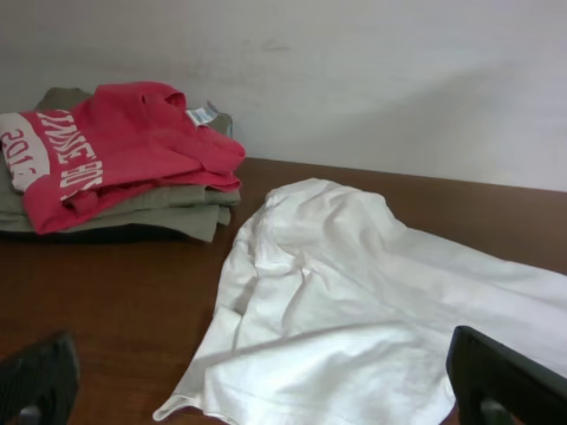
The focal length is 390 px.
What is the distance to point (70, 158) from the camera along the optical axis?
39.2 cm

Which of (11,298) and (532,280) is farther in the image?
(532,280)

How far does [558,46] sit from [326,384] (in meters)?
0.523

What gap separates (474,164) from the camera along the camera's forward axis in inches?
23.41

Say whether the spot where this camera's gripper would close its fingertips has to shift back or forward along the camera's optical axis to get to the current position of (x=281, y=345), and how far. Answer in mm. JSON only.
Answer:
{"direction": "forward", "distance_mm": 194}

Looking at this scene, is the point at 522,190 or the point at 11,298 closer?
the point at 11,298

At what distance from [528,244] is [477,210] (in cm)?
8.3

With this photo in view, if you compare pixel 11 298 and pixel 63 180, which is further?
pixel 63 180

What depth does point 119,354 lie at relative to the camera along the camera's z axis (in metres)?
0.283

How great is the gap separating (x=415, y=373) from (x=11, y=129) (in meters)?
0.456

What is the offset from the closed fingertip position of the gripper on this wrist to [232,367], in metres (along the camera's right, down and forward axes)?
(-0.030, 0.073, 0.167)

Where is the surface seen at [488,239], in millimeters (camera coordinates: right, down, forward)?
(245, 32, 468)

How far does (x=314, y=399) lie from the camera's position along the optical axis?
0.259 meters

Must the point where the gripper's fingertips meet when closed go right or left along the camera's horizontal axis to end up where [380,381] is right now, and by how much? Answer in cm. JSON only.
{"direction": "right", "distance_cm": 7.5}

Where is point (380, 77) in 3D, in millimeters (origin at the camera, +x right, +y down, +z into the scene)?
(137, -191, 546)

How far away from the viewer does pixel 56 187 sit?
1.203 feet

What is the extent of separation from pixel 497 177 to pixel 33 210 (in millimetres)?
625

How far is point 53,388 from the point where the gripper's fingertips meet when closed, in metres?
0.048

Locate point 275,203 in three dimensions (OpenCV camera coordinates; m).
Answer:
(-0.010, -0.011, 0.462)

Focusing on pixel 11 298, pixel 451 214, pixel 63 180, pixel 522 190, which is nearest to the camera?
pixel 11 298

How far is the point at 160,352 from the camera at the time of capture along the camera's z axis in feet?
0.947

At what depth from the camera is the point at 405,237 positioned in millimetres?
456

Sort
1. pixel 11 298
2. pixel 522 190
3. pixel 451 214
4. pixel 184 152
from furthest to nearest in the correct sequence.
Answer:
pixel 522 190 → pixel 451 214 → pixel 184 152 → pixel 11 298

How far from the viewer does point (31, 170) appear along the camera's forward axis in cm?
37.5

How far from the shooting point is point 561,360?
1.032 feet

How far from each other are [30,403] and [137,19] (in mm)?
580

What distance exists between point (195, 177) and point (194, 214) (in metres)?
0.041
